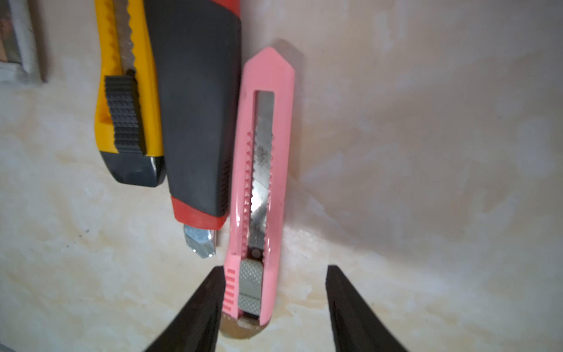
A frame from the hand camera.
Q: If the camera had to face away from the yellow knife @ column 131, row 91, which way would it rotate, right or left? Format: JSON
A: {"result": "right"}
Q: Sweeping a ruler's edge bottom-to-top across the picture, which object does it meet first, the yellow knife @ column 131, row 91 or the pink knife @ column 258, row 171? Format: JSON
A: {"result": "the pink knife"}
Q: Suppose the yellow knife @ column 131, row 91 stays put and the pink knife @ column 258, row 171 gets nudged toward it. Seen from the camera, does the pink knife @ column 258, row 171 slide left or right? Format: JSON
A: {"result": "left"}
